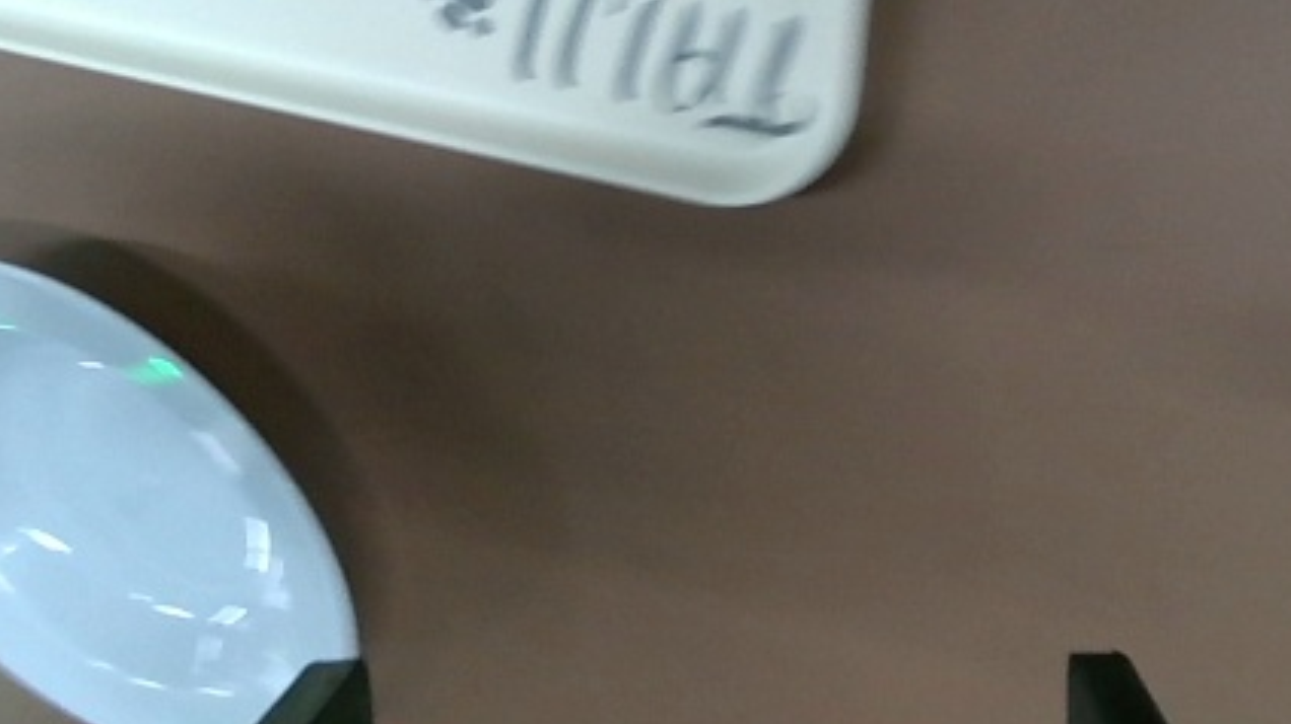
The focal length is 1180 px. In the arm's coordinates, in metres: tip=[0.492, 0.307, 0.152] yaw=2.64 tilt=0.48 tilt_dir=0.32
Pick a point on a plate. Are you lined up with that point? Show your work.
Plate: pixel (68, 491)
Spot straight below the gripper: (952, 225)
Offset right in the picture: about -0.325 m
Offset up in the picture: about -0.147 m
Picture right, in the arm's axes = (cos(yaw), sin(yaw)) = (cos(2.64), sin(2.64)) = (-0.877, 0.481)
Picture up, in the arm's axes = (-sin(yaw), cos(yaw)) = (-0.481, -0.877)
Move = offset right * picture right + offset up * picture up = -0.325 * (-0.877, 0.481) + (-0.147) * (-0.481, -0.877) = (0.356, -0.027) m
Goal = tip + move = (0.492, 0.307) + (0.356, -0.027) = (0.848, 0.280) m
Length of the move = sqrt(0.356^2 + (-0.027)^2) = 0.357 m
Lined up (within 0.02 m)? 0.357 >= 0.02, so no
